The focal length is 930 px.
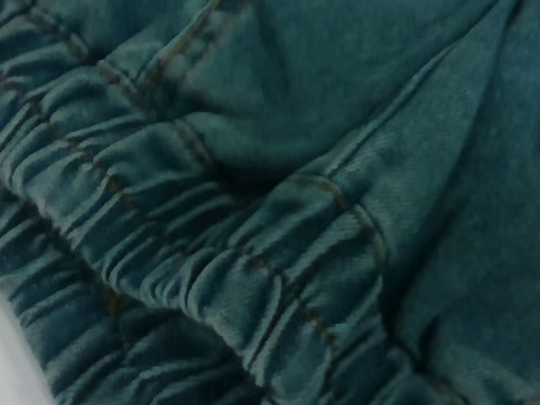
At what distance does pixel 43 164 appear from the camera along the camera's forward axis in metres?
0.221

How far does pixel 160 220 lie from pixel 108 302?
0.074ft

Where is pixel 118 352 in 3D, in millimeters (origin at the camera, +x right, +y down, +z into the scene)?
(-34, 34, 210)

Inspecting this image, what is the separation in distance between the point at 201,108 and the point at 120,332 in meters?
0.063

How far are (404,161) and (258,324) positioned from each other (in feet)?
0.201

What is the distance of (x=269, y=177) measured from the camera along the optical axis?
0.765ft

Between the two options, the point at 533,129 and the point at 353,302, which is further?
the point at 533,129

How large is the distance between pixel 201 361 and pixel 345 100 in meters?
0.082

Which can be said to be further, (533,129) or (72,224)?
(533,129)

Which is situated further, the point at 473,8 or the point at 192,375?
the point at 473,8

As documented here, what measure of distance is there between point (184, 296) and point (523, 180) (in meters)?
0.100

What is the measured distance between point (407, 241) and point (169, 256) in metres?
0.059

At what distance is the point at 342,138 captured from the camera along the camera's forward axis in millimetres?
240

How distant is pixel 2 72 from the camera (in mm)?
234

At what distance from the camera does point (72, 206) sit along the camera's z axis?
0.217 meters

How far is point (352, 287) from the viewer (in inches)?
8.49

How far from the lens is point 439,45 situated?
0.870ft

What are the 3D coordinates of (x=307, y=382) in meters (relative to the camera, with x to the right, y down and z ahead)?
(0.008, 0.039, 0.203)

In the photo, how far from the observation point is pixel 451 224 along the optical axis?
244 mm

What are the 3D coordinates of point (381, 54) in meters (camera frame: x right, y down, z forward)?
(0.031, -0.041, 0.261)

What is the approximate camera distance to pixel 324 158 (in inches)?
9.12
